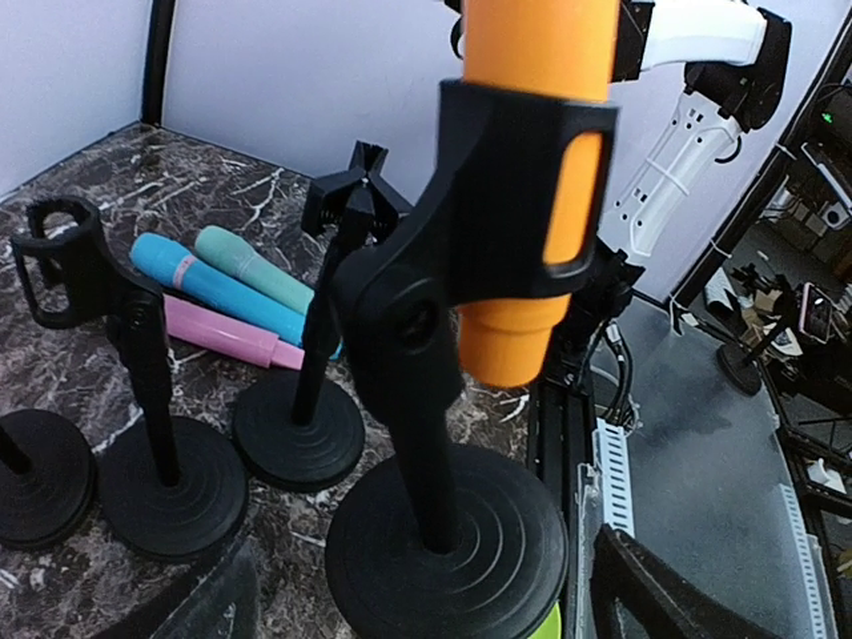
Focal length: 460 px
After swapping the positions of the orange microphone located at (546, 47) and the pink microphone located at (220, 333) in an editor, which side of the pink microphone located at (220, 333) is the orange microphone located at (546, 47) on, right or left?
Left.
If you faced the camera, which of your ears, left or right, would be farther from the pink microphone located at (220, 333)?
Left.
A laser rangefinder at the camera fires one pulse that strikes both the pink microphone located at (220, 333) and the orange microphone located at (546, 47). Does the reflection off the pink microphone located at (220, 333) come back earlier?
No.
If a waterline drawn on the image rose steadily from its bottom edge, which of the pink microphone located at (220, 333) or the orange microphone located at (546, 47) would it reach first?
The pink microphone.
